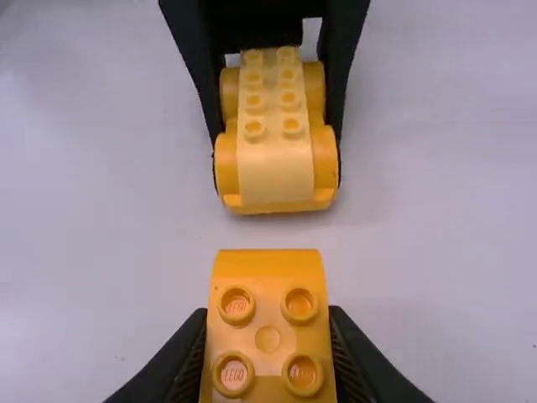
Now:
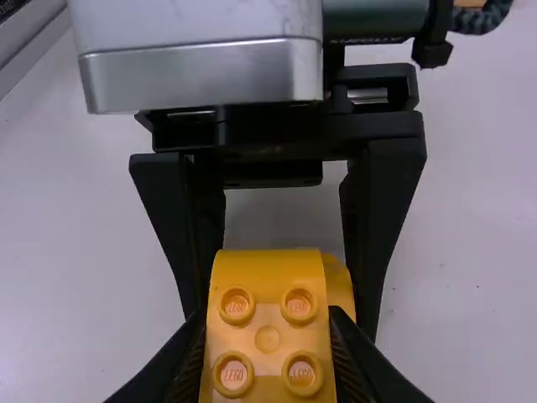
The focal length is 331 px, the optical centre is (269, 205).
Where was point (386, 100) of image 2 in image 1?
out of view
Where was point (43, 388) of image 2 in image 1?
[65, 166]
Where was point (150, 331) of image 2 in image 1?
[136, 131]
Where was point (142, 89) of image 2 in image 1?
out of view
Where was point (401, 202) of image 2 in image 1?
moved
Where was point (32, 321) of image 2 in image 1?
[51, 137]
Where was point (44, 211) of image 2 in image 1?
[47, 80]
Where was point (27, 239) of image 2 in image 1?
[38, 97]
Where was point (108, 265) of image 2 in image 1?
[102, 103]
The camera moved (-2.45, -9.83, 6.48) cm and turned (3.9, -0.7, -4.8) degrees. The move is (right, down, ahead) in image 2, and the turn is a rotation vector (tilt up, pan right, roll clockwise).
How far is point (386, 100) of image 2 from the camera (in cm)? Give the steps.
Same point in image 1: out of view, so can't triangulate
Depth by eye ≈ 11.6 cm
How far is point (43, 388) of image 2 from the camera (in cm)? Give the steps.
Same point in image 1: (65, 166)
Lens distortion: small
Without the rotation = (65, 166) rotated by (-3.9, 0.7, 4.8) degrees = (75, 172)
Parallax in y = 172 − 388 = -216 px
Pixels from centre = 172 − 205 = -33 px
Depth = (focal length × move down − pixels from centre × move ahead) / parallax = (331 × (-9.83) − (-33) × 6.48) / (-216) = (-3253.73 − (-213.84)) / (-216) = -3039.89 / (-216) = 14.1 cm
